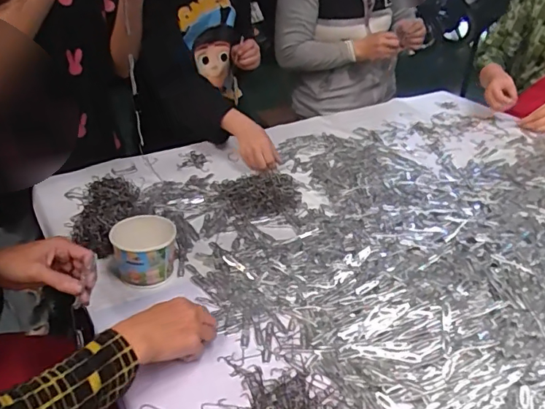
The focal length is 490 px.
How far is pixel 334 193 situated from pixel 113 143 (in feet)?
1.586

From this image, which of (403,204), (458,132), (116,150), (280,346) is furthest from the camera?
(458,132)

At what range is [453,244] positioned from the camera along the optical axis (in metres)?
0.727

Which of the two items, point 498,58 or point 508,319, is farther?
point 498,58

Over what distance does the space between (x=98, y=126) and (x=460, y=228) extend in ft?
2.323

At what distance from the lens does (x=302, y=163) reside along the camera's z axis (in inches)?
42.34

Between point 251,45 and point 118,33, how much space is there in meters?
0.337

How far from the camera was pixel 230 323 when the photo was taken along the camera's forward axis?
0.657 meters

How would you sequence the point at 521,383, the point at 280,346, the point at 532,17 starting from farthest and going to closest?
the point at 532,17 > the point at 280,346 > the point at 521,383

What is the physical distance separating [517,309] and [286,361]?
0.291m

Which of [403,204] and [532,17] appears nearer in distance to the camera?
[403,204]

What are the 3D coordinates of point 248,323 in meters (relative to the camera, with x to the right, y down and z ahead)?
(-0.033, 0.160, 0.656)

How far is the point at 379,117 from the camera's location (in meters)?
1.329

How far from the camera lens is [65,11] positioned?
0.842 meters

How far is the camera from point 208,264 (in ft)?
2.485

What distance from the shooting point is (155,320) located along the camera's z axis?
55.8 centimetres

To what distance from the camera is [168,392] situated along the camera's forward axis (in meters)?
0.567

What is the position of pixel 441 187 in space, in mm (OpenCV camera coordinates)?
(330, -33, 974)

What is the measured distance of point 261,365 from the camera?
1.968ft

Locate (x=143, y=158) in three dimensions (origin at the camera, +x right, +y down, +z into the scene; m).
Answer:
(-0.284, -0.102, 1.063)

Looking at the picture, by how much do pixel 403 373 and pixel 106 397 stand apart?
1.086ft

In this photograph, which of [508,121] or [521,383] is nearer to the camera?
[521,383]

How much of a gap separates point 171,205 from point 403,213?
41.3 centimetres
